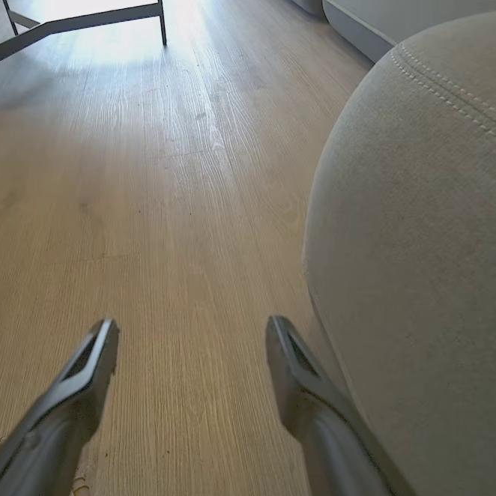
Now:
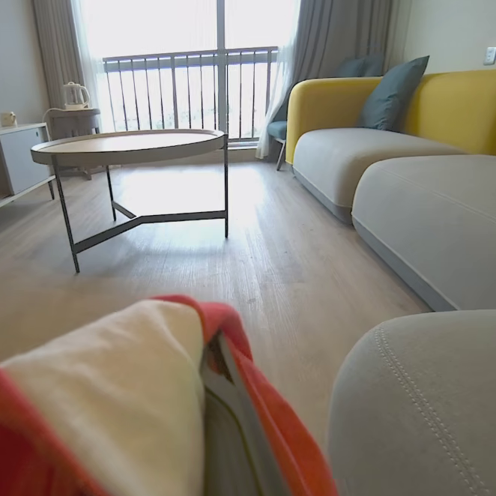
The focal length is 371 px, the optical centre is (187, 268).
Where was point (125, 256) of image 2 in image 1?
[34, 81]
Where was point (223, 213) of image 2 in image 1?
[157, 9]
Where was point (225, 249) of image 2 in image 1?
[163, 59]
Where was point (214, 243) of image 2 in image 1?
[149, 54]
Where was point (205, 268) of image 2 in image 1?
[139, 84]
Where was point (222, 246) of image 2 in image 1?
[160, 55]
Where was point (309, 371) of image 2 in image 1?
[275, 187]
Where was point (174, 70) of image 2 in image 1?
out of view
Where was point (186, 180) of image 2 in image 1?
out of view
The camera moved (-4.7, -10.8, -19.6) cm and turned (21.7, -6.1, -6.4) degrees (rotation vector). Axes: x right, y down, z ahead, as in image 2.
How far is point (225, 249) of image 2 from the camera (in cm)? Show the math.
Match in image 1: (163, 59)
Lens distortion: small
With the camera's turn undone = (163, 59) rotated by (-21.7, 6.1, 6.4) degrees = (217, 218)
Parallax in y = 218 - 249 = -31 px
Pixels from centre = 218 - 268 = -50 px
Depth = (focal length * move down - pixels from centre * move ahead) / parallax = (371 * (-10.8) - (-50) * (-19.6)) / (-31) = (-4006.8 - 980) / (-31) = -4986.8 / (-31) = 160.9 cm
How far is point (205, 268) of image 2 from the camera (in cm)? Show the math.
Match in image 1: (139, 84)
Lens distortion: small
With the camera's turn undone = (139, 84) rotated by (-21.7, 6.1, 6.4) degrees = (193, 236)
Parallax in y = 236 - 268 = -32 px
Pixels from centre = 236 - 268 = -32 px
Depth = (focal length * move down - pixels from centre * move ahead) / parallax = (371 * (-10.8) - (-32) * (-19.6)) / (-32) = (-4006.8 - 627.2) / (-32) = -4634 / (-32) = 144.8 cm
